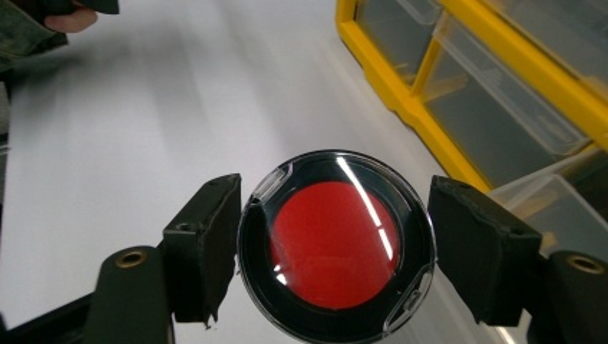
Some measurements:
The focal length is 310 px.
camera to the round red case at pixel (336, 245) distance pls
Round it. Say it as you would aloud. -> eight centimetres
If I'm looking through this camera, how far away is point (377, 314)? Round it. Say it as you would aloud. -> seven centimetres
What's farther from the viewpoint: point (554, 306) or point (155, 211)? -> point (155, 211)
